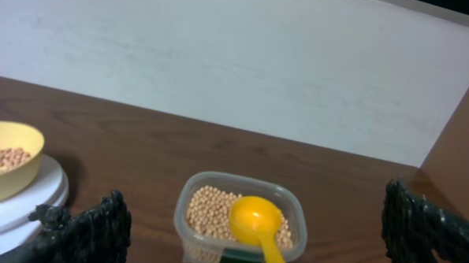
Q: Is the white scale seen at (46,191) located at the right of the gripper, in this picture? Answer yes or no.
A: no
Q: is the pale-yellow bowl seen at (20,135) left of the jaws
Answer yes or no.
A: yes
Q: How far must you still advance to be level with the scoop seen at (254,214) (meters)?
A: approximately 0.175 meters
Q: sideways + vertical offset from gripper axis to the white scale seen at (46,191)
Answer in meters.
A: left by 0.250 meters, down by 0.133 meters
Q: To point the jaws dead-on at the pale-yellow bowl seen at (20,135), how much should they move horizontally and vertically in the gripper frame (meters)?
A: left by 0.303 meters, down by 0.081 meters
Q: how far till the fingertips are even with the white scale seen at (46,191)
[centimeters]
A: approximately 17.3 centimeters
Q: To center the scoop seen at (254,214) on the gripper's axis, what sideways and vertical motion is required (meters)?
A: right by 0.005 meters, down by 0.168 meters
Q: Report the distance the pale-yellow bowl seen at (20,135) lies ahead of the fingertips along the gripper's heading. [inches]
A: approximately 8.7 inches
